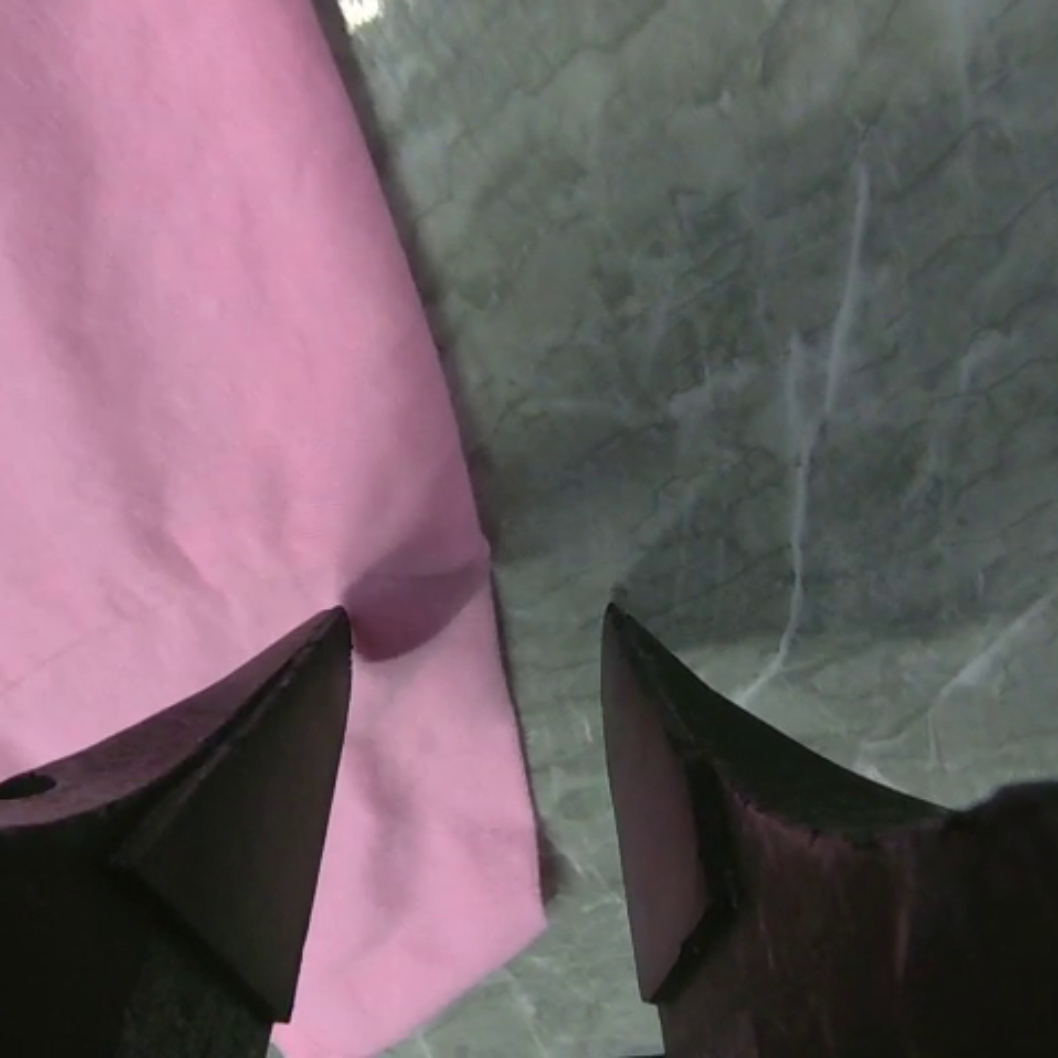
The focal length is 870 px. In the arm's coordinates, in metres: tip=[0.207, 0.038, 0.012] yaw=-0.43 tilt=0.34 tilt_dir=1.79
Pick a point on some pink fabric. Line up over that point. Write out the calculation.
Pink fabric: pixel (115, 414)
Spot straight below the gripper: (479, 615)
Offset right in the picture ≈ -0.062 m
Offset up in the picture ≈ 0.033 m
Picture right, in the arm's axes = (cos(yaw), sin(yaw)) = (cos(-0.43), sin(-0.43)) = (0.909, -0.417)
Picture up, in the arm's axes = (-sin(yaw), cos(yaw)) = (0.417, 0.909)
Move = offset right * picture right + offset up * picture up = -0.062 * (0.909, -0.417) + 0.033 * (0.417, 0.909) = (-0.043, 0.056) m
New position = tip + move = (0.207, 0.038) + (-0.043, 0.056) = (0.164, 0.094) m
Distance to move = sqrt((-0.043)^2 + 0.056^2) = 0.071 m
Lined up before the move (within 0.02 m)? 0.071 >= 0.02, so no
